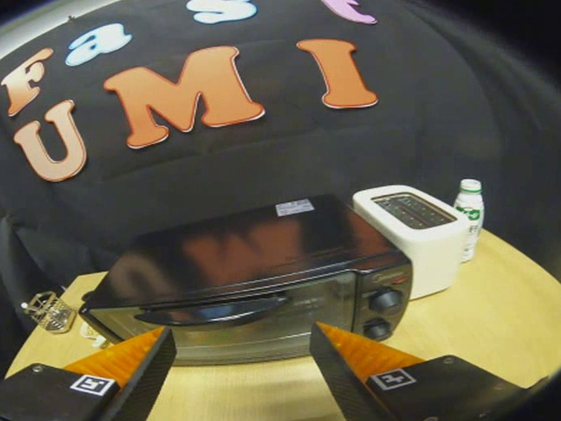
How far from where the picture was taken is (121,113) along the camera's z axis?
52.7cm

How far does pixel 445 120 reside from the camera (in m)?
0.641

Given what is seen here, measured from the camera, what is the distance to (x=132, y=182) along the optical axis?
1.928 feet

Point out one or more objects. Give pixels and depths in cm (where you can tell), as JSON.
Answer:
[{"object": "black handle", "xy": [213, 311], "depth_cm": 20.5}, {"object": "wall", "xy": [445, 130], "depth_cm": 64.9}, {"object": "glossy black oven", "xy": [250, 276], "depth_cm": 23.5}, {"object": "bottle", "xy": [473, 212]}, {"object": "toaster", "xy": [419, 239], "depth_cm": 30.2}]

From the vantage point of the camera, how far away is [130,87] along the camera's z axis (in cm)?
50.5

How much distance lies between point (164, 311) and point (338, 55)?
693 mm

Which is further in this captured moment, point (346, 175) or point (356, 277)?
point (346, 175)

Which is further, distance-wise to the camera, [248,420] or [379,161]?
[379,161]

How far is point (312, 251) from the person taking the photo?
257 mm

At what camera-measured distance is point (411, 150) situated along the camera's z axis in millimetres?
647

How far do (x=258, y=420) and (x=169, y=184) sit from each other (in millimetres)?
582

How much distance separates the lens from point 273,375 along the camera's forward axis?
0.284m

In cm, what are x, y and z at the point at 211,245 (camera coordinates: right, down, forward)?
(-8.5, 4.9, 32.0)

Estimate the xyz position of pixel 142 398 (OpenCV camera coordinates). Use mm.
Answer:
(-52, 84, 68)

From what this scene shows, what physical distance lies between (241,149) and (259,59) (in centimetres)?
25.7

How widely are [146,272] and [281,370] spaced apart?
0.753 ft

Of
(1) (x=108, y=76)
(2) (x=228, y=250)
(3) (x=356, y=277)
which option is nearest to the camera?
(3) (x=356, y=277)

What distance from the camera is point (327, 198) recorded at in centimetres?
40.8
